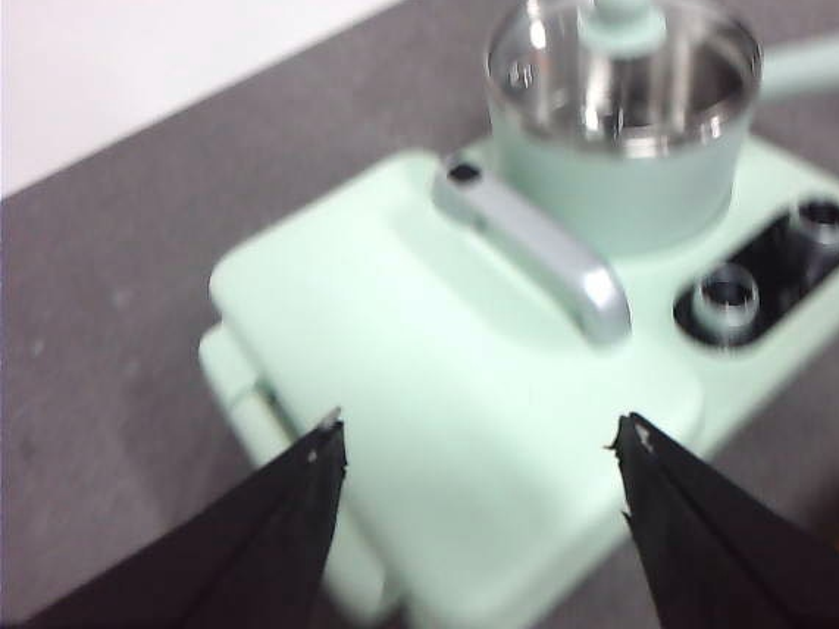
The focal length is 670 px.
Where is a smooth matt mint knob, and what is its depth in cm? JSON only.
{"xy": [625, 27], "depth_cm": 36.1}
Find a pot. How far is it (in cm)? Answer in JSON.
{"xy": [585, 144], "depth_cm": 34.7}
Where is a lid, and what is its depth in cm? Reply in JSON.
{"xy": [654, 41], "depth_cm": 36.5}
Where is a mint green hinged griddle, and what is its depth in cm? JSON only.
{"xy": [478, 326], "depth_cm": 34.6}
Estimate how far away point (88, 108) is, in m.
0.607
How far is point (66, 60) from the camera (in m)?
0.572
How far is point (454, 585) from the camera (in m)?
0.269
